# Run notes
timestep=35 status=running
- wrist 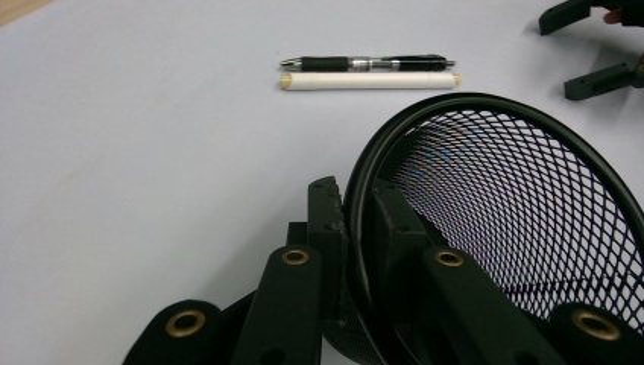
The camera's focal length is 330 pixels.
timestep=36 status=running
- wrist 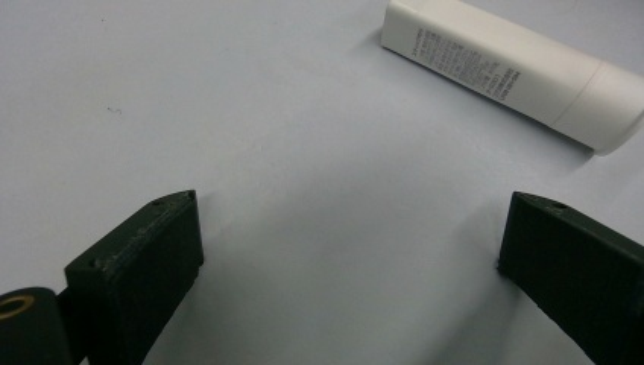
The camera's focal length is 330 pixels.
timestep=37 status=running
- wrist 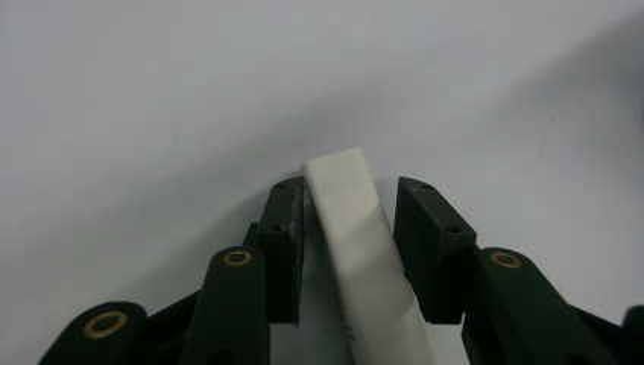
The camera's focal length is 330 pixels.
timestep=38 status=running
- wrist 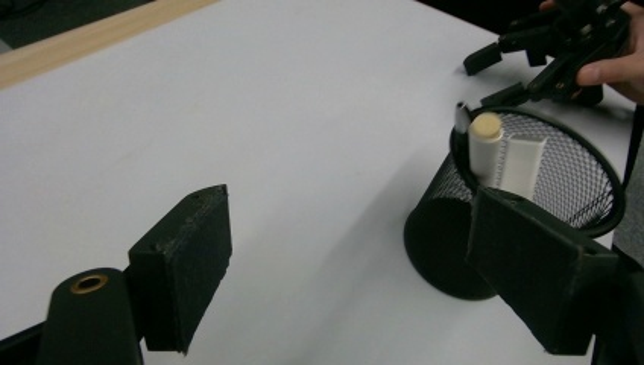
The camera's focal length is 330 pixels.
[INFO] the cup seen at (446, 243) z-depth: 21.7 cm.
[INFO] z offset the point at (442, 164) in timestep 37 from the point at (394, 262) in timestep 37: 4.5 cm.
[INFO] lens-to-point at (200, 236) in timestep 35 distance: 20.4 cm.
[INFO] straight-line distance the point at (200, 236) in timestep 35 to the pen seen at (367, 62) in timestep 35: 18.4 cm.
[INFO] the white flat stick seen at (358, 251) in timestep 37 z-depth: 8.1 cm.
